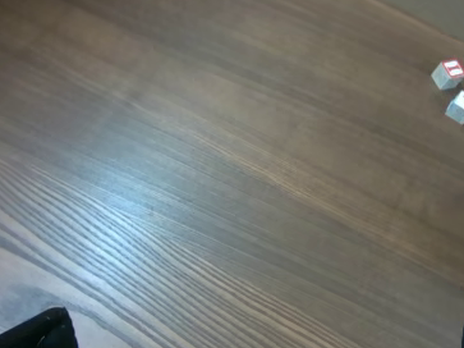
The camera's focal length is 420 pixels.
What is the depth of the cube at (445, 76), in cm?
58.3
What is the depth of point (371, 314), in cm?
47.1
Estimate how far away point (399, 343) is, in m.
0.461
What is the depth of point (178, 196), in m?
0.495
